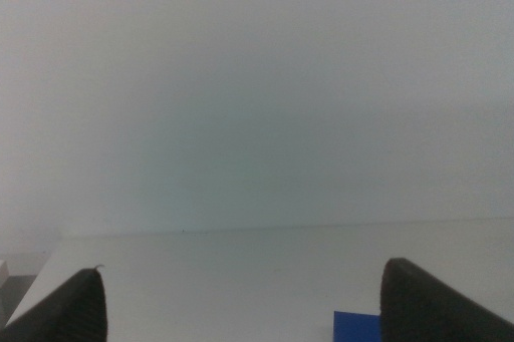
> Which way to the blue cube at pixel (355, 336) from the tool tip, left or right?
Right.
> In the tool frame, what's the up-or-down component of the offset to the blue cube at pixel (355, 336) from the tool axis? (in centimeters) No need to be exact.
Down: 17 centimetres.
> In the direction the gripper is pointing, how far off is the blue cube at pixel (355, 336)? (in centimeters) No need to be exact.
Around 19 centimetres.
